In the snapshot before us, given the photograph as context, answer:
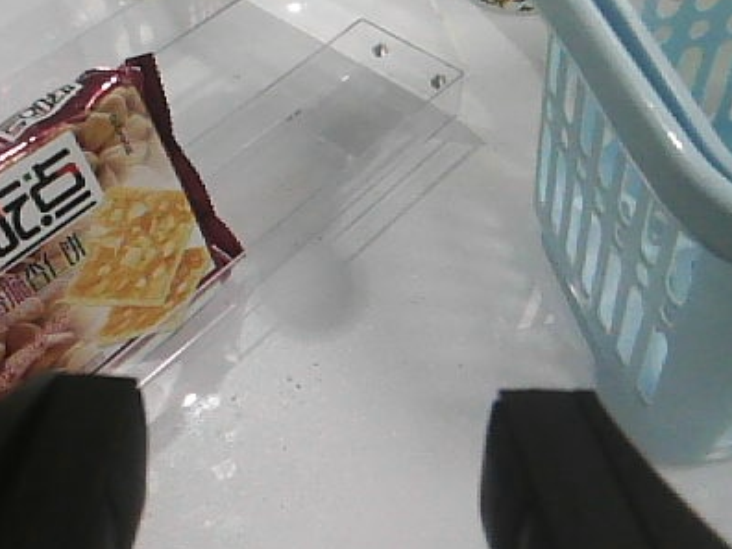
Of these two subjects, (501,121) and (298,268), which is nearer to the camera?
(298,268)

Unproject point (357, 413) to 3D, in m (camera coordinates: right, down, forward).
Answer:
(-0.004, 0.063, 0.416)

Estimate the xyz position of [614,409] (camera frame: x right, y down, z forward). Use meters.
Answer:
(0.112, 0.061, 0.421)

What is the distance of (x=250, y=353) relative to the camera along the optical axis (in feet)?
1.423

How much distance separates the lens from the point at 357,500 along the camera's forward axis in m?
0.391

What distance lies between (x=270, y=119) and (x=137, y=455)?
0.437 metres

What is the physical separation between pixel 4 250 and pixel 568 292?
0.261m

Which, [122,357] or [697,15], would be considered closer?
[122,357]

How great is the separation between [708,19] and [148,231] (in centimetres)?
28.6

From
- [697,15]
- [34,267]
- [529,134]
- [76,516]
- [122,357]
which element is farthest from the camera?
[529,134]

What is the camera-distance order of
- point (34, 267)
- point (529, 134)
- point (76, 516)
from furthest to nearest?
1. point (529, 134)
2. point (34, 267)
3. point (76, 516)

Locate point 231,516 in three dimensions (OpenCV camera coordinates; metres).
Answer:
(-0.057, 0.102, 0.386)

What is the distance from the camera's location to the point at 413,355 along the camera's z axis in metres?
0.436

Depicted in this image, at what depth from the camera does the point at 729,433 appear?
1.216 ft

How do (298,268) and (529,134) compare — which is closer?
(298,268)

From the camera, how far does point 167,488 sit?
39.2cm

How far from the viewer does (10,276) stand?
1.155ft

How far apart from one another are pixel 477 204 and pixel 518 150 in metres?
0.048

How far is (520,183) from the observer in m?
0.503

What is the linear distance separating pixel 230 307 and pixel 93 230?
95mm

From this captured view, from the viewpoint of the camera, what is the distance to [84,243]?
372 millimetres

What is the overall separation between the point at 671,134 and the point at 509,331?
0.192 meters

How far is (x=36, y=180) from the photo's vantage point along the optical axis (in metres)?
0.348
